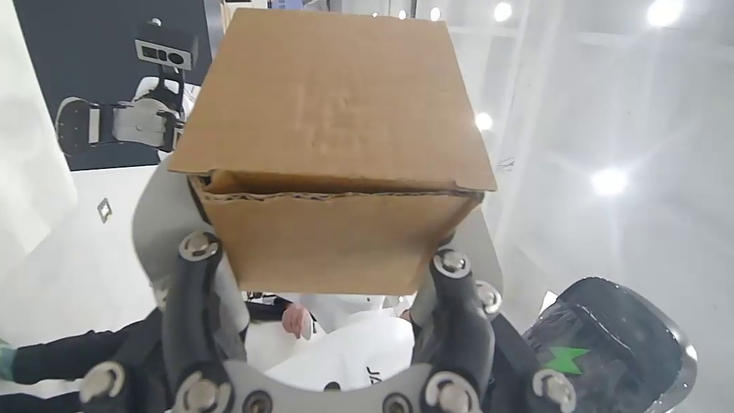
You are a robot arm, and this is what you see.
**Am I right that the brown carton is wider than 3.2 cm?**
Yes

**Please tell me the depth of the brown carton as seen from the camera.**
8.2 cm

